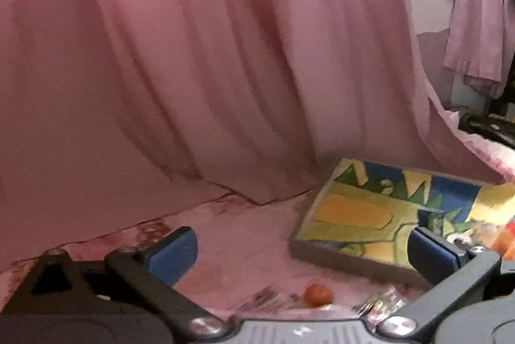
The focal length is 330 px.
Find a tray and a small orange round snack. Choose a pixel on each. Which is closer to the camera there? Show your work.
Tray: at (323, 250), depth ≈ 39.3 cm
Small orange round snack: at (316, 294), depth ≈ 33.4 cm
Comparison: 33.4 < 39.3
Answer: small orange round snack
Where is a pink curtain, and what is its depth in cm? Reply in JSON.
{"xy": [144, 40], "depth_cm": 42.0}
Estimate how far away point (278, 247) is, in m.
0.432
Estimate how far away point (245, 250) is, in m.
0.417
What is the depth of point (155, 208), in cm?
46.0
